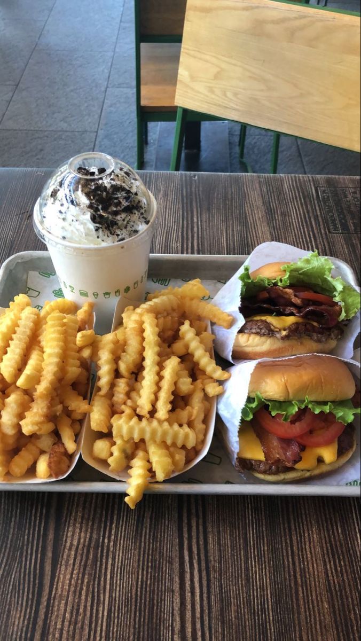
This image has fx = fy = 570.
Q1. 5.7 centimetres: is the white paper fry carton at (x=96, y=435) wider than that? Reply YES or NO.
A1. YES

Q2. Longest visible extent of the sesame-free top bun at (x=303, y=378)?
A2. about 8.9 centimetres

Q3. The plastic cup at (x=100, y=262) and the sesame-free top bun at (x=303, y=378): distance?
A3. about 20.2 centimetres

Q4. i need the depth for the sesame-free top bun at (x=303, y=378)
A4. about 48.8 centimetres

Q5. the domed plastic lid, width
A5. about 9.6 centimetres

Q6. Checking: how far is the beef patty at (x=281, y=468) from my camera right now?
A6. about 48.3 centimetres

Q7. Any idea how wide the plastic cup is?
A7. about 8.6 centimetres

